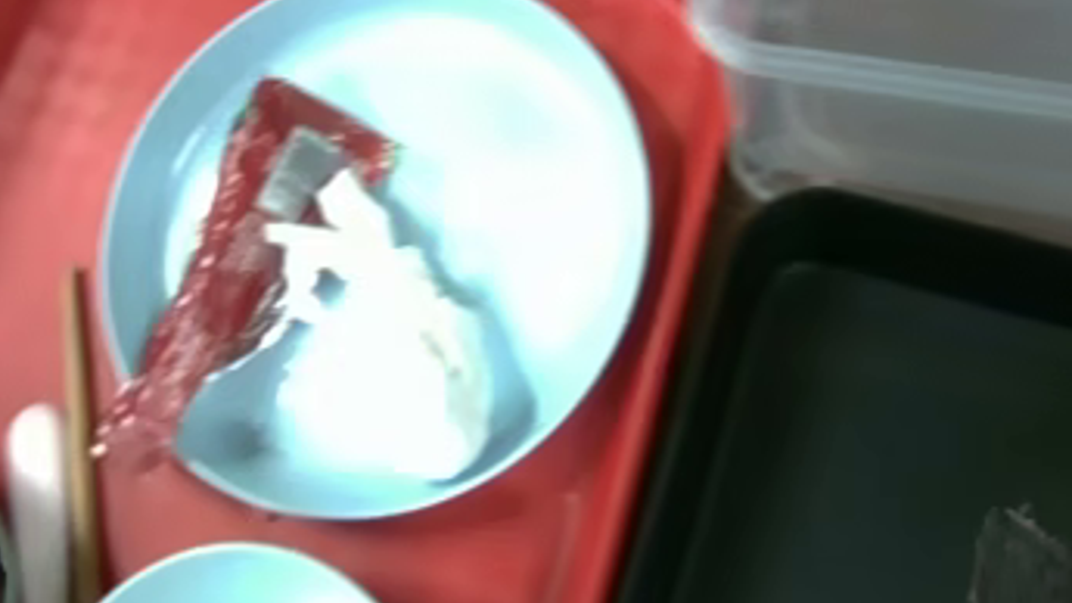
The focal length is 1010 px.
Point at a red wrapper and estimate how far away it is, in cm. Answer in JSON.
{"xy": [296, 141], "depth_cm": 33.5}
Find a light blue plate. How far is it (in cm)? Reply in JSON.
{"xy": [427, 48], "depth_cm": 35.5}
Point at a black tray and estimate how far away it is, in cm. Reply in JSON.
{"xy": [952, 371], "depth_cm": 28.5}
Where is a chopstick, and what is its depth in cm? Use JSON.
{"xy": [82, 514], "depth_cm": 32.9}
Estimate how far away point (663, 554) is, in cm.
27.8
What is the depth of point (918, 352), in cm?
28.9
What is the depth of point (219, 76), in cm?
36.3
